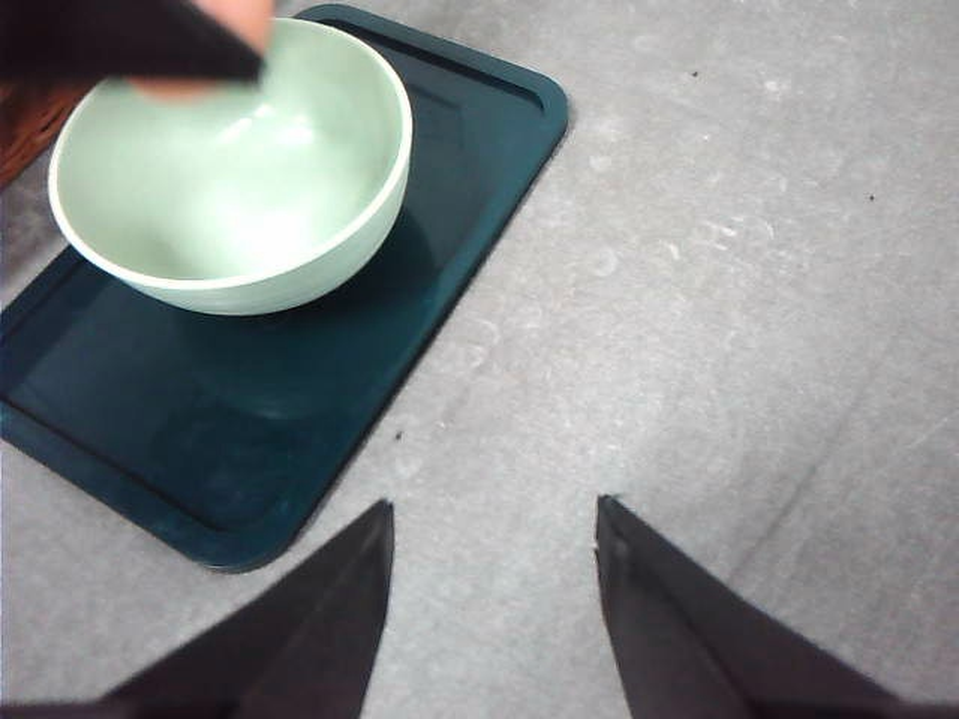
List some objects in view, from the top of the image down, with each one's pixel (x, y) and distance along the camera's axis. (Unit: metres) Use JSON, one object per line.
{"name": "brown wicker basket", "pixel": [32, 114], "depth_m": 0.314}
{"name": "light green bowl", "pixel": [267, 196], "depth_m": 0.305}
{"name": "dark teal tray", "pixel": [219, 438], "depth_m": 0.262}

